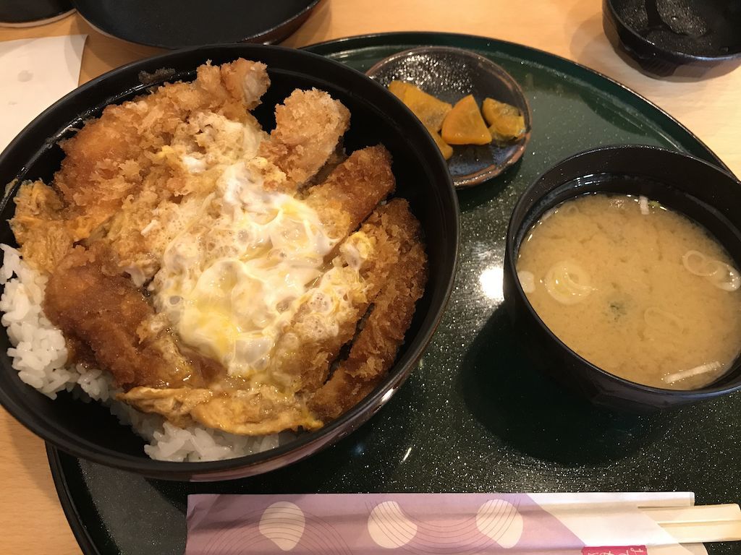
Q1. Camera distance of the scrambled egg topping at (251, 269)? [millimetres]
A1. From where the picture was taken, the scrambled egg topping at (251, 269) is about 246 mm away.

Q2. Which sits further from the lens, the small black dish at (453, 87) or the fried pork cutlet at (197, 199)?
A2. From the camera's viewpoint, the farther of the fried pork cutlet at (197, 199) and the small black dish at (453, 87) is the small black dish.

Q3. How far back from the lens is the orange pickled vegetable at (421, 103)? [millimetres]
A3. In camera coordinates, the orange pickled vegetable at (421, 103) has a depth of 324 mm.

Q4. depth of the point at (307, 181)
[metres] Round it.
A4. The point at (307, 181) lies at roughly 0.27 m from the camera.

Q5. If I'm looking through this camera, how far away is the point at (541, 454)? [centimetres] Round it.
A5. Looking through the camera, the point at (541, 454) is about 26 cm away.

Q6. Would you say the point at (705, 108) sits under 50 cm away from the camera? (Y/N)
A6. Y

